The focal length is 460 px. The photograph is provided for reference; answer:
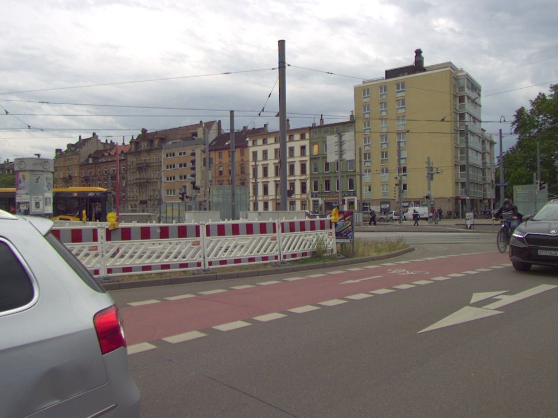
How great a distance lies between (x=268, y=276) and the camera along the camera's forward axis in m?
9.76

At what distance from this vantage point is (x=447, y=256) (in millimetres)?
13632

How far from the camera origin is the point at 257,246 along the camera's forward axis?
1222 centimetres

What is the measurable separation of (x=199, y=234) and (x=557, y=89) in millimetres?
79303

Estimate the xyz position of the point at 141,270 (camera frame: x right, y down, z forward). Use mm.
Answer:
(-2712, 1181, 8899)

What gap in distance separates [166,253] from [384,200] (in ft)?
226

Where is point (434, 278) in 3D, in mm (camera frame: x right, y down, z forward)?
(2987, 1304, 9555)

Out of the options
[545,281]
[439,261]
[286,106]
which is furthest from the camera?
[286,106]

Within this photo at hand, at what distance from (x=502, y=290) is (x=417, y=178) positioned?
238 ft

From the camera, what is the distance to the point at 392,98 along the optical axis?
81575 mm

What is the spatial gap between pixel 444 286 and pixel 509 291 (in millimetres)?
979

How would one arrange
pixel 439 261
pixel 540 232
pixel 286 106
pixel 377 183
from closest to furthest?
1. pixel 540 232
2. pixel 439 261
3. pixel 286 106
4. pixel 377 183

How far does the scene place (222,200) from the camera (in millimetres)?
51218

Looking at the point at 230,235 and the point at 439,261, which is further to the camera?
the point at 439,261

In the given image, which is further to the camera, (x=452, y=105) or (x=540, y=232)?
(x=452, y=105)

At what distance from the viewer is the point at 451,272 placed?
10.4 metres

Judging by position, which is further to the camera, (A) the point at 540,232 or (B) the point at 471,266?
(B) the point at 471,266

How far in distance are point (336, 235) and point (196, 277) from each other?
503 centimetres

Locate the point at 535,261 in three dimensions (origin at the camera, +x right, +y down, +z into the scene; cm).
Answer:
(537, 106, 1065)

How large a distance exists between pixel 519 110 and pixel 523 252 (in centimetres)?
7803

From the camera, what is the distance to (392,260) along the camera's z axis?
1265 centimetres

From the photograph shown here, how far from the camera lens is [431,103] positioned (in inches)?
3034

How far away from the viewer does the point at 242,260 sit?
33.9ft
